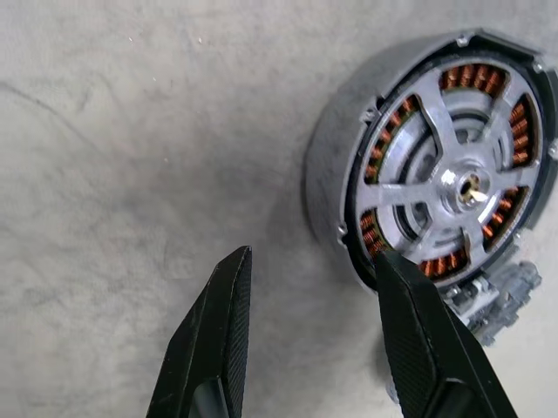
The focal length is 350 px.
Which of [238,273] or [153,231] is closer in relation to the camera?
[238,273]

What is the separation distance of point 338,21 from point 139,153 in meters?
0.074

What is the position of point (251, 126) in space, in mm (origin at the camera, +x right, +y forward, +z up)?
(-8, 109, 26)

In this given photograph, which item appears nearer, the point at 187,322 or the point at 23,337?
the point at 187,322

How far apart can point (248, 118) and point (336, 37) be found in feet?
0.126

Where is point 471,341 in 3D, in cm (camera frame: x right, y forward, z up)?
(3.7, 6.4, -2.5)

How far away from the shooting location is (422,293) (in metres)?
0.074

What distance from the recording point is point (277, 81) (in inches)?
4.21

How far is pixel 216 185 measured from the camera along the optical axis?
0.111m

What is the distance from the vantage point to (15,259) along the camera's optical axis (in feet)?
0.318

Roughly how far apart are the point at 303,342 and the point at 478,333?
7.7cm

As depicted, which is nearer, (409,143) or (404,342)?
(404,342)

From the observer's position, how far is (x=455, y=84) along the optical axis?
111 mm

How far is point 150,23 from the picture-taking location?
91 millimetres

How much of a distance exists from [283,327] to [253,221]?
1.97 inches

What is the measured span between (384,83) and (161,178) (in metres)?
0.071

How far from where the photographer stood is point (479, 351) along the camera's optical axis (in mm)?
63

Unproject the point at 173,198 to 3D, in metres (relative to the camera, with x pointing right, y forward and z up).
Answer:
(-0.032, 0.108, 0.003)

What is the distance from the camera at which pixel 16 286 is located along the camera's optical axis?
9.9cm

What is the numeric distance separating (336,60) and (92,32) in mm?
70

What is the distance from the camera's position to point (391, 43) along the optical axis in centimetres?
11.6
